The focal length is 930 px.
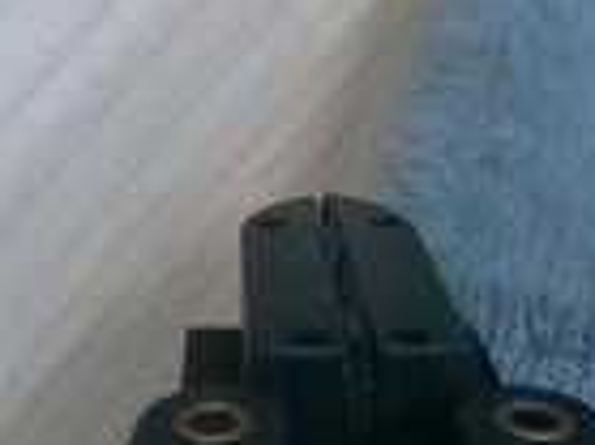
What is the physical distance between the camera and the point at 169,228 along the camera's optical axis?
0.127 m

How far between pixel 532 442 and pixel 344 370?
18 mm

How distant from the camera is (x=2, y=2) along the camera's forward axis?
0.441 feet

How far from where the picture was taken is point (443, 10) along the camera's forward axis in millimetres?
135

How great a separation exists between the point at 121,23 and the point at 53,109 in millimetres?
16

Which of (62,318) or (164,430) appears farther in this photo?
(62,318)

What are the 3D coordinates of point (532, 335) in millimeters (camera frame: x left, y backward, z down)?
(-29, -115, 14)

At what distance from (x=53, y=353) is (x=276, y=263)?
3.9 centimetres

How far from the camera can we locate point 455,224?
4.68 inches

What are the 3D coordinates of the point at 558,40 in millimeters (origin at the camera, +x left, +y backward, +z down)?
(-35, -131, -25)

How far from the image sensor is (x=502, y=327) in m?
0.115

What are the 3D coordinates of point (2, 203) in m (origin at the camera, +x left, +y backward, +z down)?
(0.040, -0.125, -0.003)

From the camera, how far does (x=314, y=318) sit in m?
0.087

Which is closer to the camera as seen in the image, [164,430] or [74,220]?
[164,430]

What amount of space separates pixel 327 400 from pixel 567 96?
66mm

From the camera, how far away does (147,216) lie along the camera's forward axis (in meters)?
0.127

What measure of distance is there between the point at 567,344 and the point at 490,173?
0.024m

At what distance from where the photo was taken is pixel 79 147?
0.129m

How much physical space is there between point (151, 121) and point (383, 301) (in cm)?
5.5

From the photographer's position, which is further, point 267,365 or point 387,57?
point 387,57

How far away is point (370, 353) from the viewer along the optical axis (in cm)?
8.5
